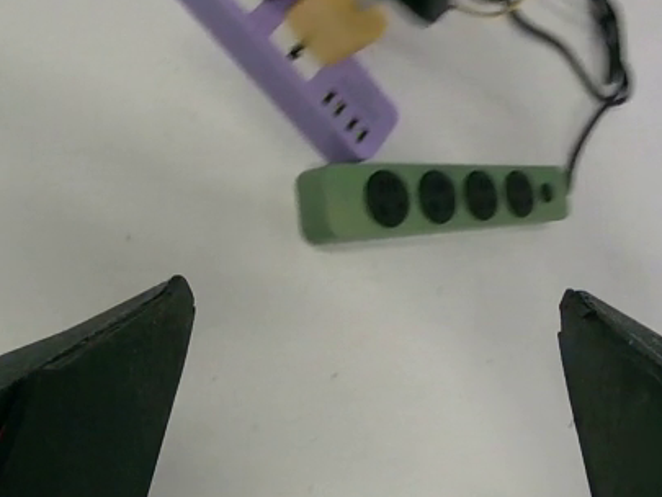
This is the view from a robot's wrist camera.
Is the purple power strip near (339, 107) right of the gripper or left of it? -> left
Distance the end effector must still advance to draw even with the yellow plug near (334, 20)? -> 0.224 m
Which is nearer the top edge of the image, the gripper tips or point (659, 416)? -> the gripper tips
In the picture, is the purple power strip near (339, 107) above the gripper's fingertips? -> yes
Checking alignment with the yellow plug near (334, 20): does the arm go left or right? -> left
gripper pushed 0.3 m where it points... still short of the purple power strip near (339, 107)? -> no
